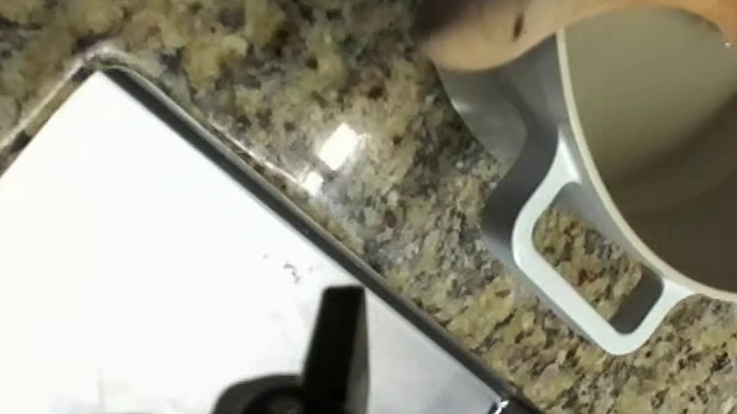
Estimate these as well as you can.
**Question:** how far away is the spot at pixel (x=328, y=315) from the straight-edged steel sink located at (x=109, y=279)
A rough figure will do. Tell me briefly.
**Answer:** 36 cm or so.

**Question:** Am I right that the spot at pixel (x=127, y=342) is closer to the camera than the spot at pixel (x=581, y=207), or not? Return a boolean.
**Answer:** false

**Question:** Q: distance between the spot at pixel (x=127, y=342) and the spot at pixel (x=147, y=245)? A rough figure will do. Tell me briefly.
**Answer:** Approximately 6 cm.

